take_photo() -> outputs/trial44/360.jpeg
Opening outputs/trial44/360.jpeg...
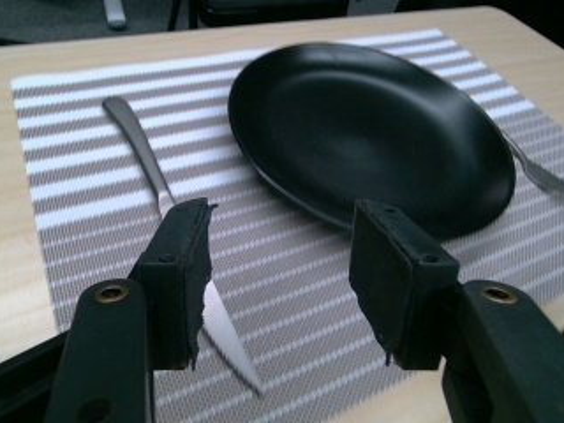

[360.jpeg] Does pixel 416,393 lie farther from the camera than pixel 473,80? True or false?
false
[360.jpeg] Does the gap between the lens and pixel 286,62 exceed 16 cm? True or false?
true
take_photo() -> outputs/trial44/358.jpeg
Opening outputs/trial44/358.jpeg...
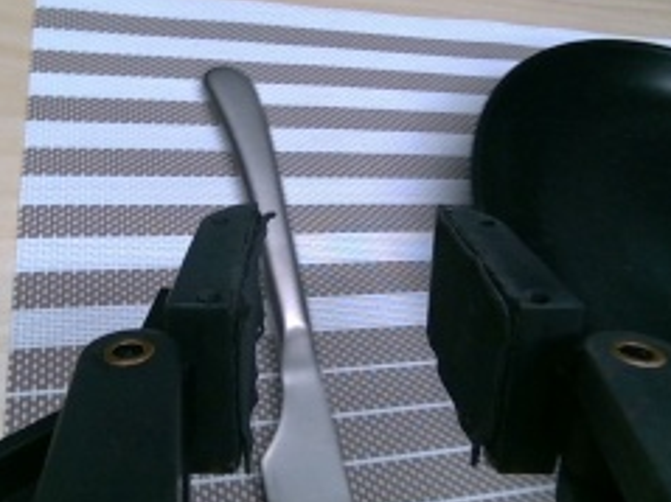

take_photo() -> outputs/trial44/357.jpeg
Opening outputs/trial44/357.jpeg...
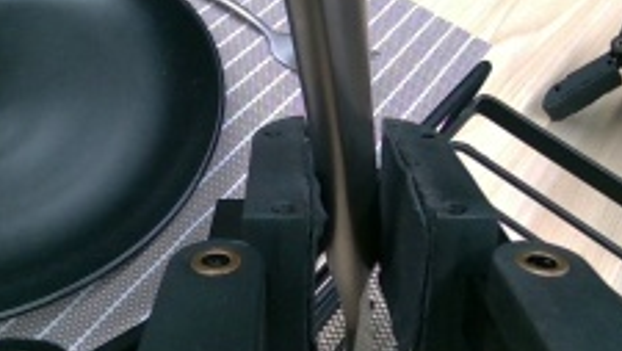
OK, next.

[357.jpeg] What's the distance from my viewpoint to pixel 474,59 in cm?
33.9 cm
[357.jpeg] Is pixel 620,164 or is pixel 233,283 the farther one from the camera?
pixel 620,164
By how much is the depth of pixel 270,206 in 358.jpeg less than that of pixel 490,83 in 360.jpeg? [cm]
21.7 cm
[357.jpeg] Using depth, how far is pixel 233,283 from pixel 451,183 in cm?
3.6 cm
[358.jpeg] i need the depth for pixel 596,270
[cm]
20.9 cm
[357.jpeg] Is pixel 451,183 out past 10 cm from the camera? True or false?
false
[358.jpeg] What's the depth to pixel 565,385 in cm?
7.7 cm
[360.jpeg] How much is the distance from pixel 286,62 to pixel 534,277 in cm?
24.1 cm
